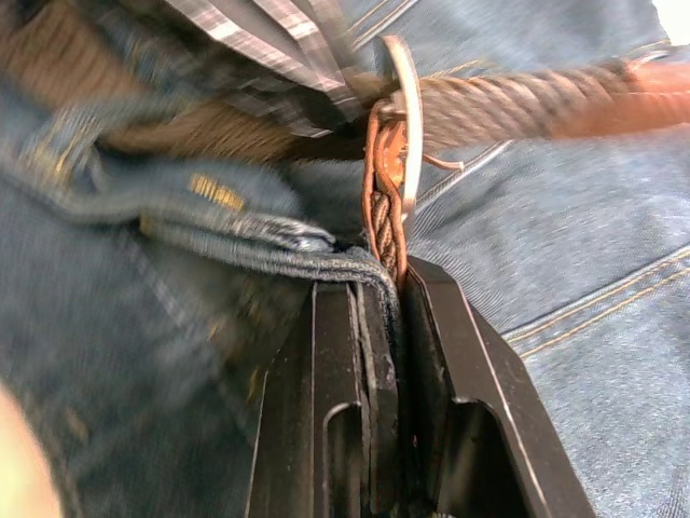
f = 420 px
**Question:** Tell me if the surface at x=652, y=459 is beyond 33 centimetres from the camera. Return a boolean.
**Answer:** false

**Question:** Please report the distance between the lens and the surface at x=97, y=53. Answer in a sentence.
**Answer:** Along the camera's viewing axis, the surface at x=97, y=53 is 11.6 centimetres out.

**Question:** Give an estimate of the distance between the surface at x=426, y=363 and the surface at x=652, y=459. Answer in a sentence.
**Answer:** The Euclidean distance from the surface at x=426, y=363 to the surface at x=652, y=459 measures 14.5 centimetres.

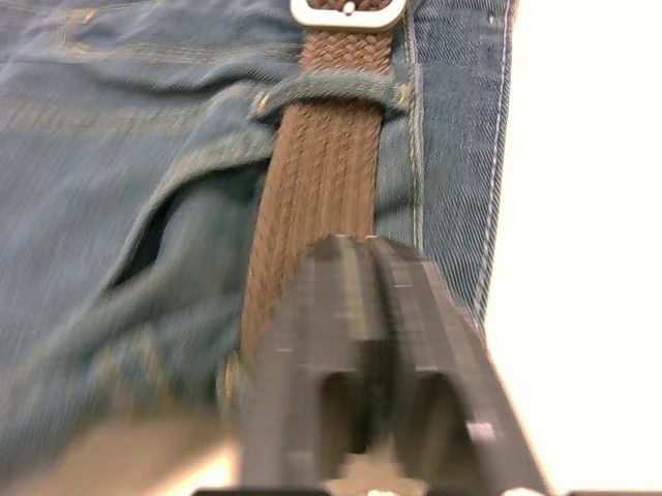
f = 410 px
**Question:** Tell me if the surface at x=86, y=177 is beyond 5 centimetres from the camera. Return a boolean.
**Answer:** true

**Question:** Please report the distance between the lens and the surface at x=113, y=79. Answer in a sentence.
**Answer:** Along the camera's viewing axis, the surface at x=113, y=79 is 14.8 centimetres out.

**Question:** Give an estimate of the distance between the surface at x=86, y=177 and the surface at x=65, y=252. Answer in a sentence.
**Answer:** The Euclidean distance from the surface at x=86, y=177 to the surface at x=65, y=252 measures 2.8 centimetres.

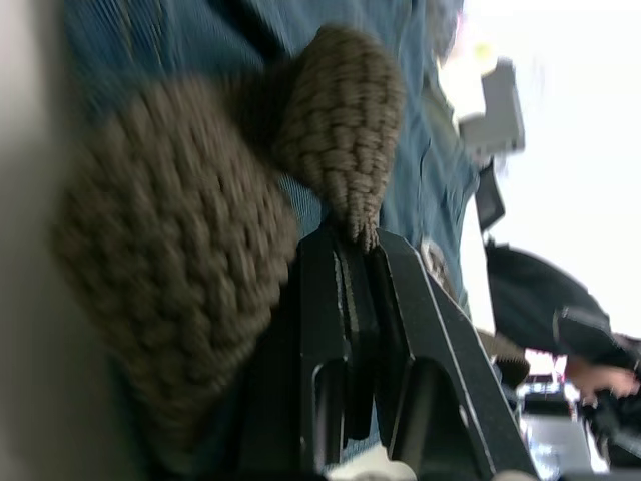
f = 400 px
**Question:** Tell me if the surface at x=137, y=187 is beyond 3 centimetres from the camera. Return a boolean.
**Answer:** true

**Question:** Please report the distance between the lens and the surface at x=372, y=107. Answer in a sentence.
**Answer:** Along the camera's viewing axis, the surface at x=372, y=107 is 7.3 centimetres out.

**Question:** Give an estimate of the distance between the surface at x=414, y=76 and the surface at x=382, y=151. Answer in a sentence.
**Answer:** The Euclidean distance from the surface at x=414, y=76 to the surface at x=382, y=151 measures 30.1 centimetres.

